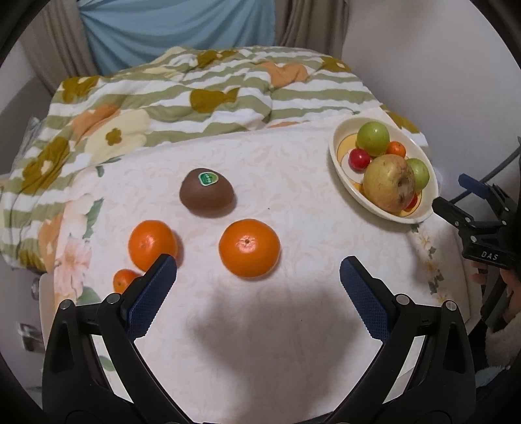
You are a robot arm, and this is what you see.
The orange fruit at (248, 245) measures 5.7 cm across.
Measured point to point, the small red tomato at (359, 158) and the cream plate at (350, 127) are 7.5 cm apart.
